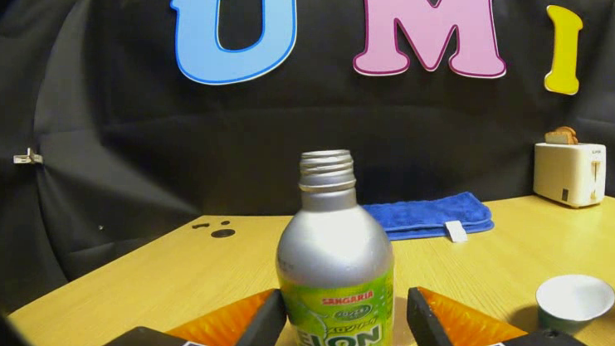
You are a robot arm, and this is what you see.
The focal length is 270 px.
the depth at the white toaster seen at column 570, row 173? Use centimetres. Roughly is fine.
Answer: Estimated at 35 centimetres.
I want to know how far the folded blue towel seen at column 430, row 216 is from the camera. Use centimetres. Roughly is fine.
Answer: I'd say 42 centimetres.
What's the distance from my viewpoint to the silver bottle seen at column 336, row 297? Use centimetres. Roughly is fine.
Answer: 11 centimetres.
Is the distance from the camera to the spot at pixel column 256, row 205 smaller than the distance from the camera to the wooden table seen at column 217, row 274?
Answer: no
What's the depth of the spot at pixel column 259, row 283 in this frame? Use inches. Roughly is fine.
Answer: Its depth is about 12 inches.
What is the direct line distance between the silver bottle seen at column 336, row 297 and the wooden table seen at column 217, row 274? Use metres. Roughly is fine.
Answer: My estimate is 0.29 metres.
